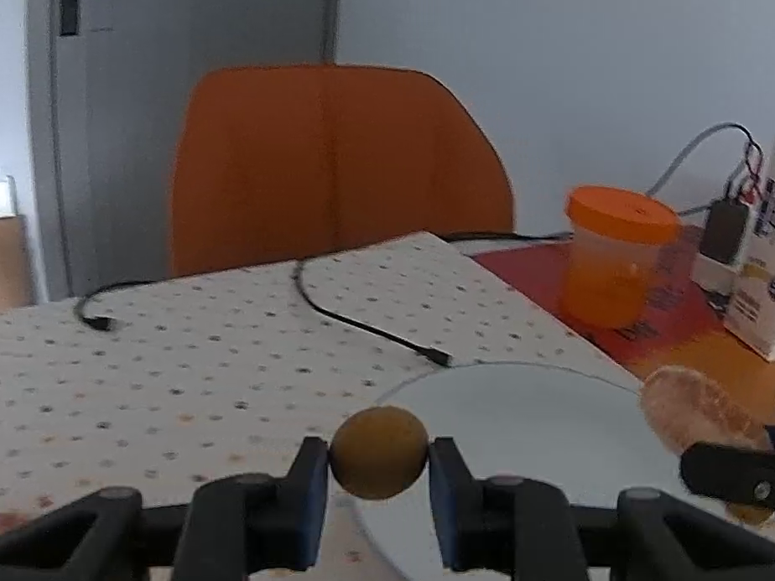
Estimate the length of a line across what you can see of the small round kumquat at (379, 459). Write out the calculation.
True size ≈ 2.3 cm
Edge pixels: (379, 406), (379, 500)
Apparent size = 500 - 406 = 94 px
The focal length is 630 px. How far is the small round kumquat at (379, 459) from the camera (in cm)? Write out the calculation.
Distance from the camera = focal length * true size / apparent size = 630 * 2.3 / 94 = 15.4 cm
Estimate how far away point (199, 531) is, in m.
0.083
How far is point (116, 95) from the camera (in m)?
1.470
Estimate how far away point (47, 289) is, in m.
1.586
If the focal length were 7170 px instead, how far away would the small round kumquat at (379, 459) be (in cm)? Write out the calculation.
Distance from the camera = focal length * true size / apparent size = 7170 * 2.3 / 94 = 175.4 cm
